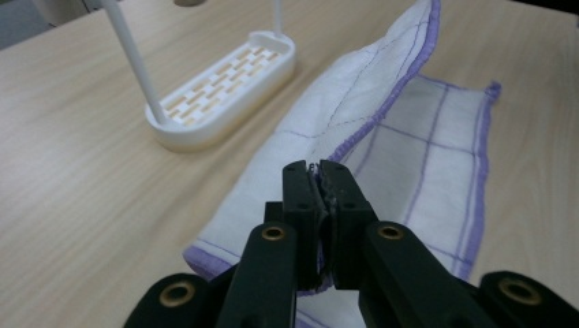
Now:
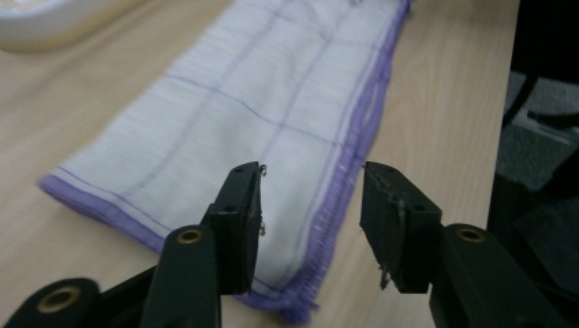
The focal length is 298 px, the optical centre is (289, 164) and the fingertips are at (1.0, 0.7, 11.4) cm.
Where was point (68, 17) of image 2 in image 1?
[222, 123]
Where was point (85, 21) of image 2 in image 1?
[230, 123]
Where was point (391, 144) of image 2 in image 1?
[511, 255]
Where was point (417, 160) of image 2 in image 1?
[541, 273]
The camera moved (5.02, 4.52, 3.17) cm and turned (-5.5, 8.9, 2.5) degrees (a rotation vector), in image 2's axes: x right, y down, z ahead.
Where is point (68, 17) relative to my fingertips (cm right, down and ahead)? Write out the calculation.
Same point in image 1: (222, 123)
Lens distortion: small
With the camera's turn undone = (222, 123) rotated by (5.5, -8.9, -2.5) degrees = (167, 95)
Shift in x = 167 - 68 = 99 px
Pixels from centre = 167 - 289 = -122 px
Depth = (focal length * move right - pixels from centre * move ahead) / shift = (298 * 5.02 - (-122) * 3.17) / 99 = (1495.96 - (-386.74)) / 99 = 1882.7 / 99 = 19.0 cm
Right of the camera: about -14.2 cm
Down from the camera: about -9.5 cm
Offset = (right, down, depth) - fingertips = (-14.2, -9.5, 19.0) - (1.0, 0.7, 11.4) = (-15.2, -10.2, 7.6) cm
Between the fingers? no
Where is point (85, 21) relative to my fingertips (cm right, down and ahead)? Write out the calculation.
Same point in image 1: (230, 123)
Lens distortion: small
With the camera's turn undone = (230, 123) rotated by (5.5, -8.9, -2.5) degrees = (176, 95)
Shift in x = 176 - 85 = 91 px
Pixels from centre = 176 - 289 = -113 px
Depth = (focal length * move right - pixels from centre * move ahead) / shift = (298 * 5.02 - (-113) * 3.17) / 91 = (1495.96 - (-358.21)) / 91 = 1854.17 / 91 = 20.4 cm
Right of the camera: about -14.2 cm
Down from the camera: about -9.9 cm
Offset = (right, down, depth) - fingertips = (-14.2, -9.9, 20.4) - (1.0, 0.7, 11.4) = (-15.2, -10.6, 9.0) cm
Between the fingers? no
